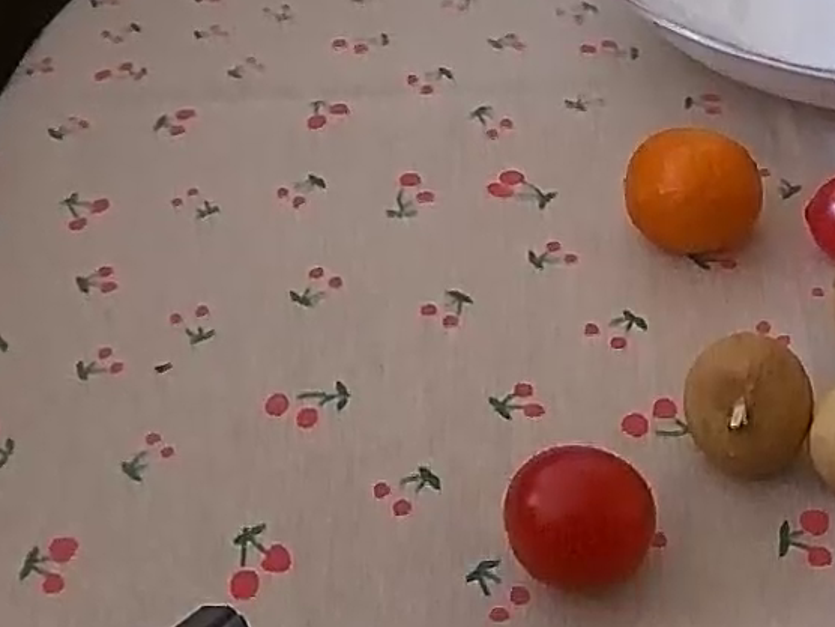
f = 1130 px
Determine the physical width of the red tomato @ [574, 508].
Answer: about 0.029 m
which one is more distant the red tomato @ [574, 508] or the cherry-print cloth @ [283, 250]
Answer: the cherry-print cloth
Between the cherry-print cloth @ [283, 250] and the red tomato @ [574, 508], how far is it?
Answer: about 0.125 m
